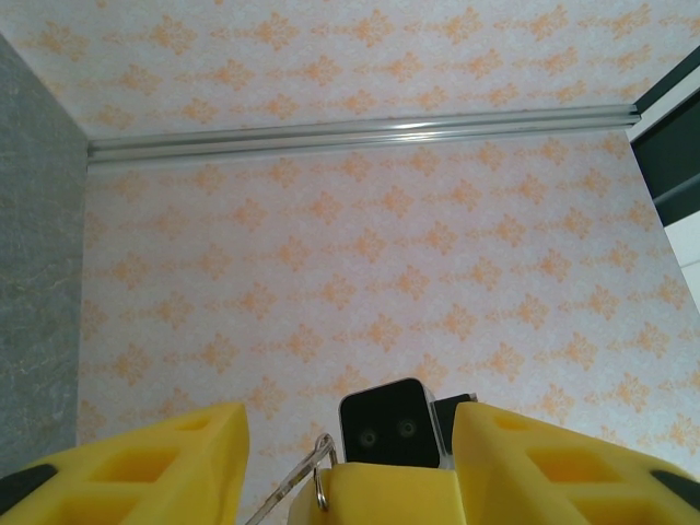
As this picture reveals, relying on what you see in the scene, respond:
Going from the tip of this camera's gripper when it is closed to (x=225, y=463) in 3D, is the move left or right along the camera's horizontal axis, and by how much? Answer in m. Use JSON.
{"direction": "left", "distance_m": 0.023}

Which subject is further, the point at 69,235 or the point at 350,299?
the point at 350,299

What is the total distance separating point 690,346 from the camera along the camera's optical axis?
68.8 centimetres

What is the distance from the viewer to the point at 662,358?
68.0cm

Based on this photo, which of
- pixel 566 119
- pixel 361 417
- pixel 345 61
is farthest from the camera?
pixel 566 119

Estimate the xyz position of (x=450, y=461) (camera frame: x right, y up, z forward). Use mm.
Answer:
(44, -82, 178)

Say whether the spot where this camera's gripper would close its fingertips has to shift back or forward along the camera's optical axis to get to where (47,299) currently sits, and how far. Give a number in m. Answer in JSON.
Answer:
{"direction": "forward", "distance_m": 0.380}

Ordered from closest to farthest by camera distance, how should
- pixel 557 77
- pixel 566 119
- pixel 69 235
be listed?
pixel 69 235, pixel 557 77, pixel 566 119

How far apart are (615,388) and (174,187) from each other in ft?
2.517

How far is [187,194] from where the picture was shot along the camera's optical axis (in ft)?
2.284

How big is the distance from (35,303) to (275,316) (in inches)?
11.87

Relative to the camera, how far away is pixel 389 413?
0.629ft

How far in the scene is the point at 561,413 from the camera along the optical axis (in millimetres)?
647

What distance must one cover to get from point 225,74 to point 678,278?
79.5 centimetres

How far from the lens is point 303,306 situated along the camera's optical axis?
0.661 m

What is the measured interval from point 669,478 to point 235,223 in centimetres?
67.3

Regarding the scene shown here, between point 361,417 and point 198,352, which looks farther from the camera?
point 198,352

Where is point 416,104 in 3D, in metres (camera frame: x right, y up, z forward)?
(0.118, 0.263, 0.709)

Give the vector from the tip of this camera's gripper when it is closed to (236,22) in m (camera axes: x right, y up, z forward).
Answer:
(-0.131, 0.324, 0.418)

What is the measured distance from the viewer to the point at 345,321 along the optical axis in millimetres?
661

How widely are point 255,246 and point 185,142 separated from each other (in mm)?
206

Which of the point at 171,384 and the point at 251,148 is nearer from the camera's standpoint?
the point at 171,384

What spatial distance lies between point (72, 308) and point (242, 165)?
33.5 centimetres

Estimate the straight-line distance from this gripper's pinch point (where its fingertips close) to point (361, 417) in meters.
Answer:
0.108

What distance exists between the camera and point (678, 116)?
2.001 metres

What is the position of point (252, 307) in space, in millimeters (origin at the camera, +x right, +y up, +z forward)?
(-140, -67, 652)

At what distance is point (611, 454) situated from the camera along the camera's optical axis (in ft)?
0.223
